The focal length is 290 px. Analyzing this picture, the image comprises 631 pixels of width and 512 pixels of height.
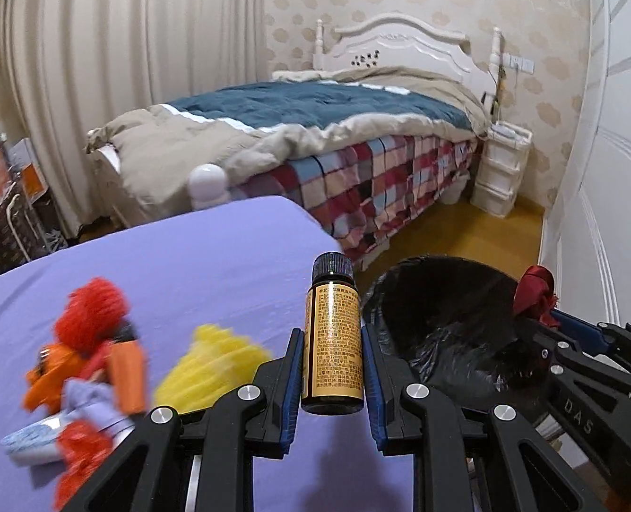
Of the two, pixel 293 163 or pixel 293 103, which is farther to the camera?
pixel 293 103

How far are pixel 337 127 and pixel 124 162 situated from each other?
513mm

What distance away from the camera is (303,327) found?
21.1 centimetres

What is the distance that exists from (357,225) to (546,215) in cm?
173.1

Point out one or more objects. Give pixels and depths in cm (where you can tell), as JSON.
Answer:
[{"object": "fuzzy red pom-pom", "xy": [91, 311], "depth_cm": 17.4}, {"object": "small amber bottle", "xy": [331, 339], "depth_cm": 10.5}, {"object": "pale blue-and-white scrap", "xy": [40, 439]}, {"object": "lavender-covered table", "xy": [195, 273], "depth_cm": 26.5}]

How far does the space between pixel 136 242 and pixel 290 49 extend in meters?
2.648

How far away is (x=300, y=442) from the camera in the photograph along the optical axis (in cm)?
14.3

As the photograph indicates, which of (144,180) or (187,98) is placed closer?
(144,180)

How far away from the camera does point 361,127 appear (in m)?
0.655

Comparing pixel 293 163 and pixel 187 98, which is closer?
pixel 293 163

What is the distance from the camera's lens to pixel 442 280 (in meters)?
0.396

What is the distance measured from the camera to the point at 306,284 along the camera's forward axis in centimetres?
24.9

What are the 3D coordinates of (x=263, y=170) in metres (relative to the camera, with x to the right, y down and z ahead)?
(-0.089, -0.146, 0.475)

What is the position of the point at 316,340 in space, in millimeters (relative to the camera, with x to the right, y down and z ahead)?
(0, 32, 107)

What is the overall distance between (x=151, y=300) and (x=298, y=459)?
19.1 cm

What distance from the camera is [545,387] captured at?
8.2cm

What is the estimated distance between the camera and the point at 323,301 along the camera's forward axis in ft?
0.385

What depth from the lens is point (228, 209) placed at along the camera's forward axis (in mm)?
363
